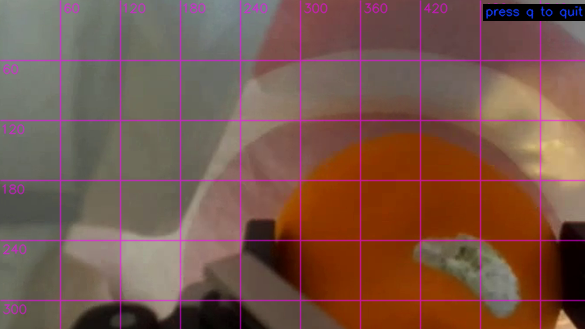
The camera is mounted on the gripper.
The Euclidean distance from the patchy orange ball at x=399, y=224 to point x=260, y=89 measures 68 mm.
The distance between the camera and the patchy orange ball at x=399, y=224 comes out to 146 mm.
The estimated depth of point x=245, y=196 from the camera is 206 mm.
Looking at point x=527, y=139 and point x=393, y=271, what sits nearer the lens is point x=393, y=271.
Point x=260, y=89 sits 192 mm from the camera.
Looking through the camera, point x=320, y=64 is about 187 mm away.
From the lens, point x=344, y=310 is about 141 mm away.
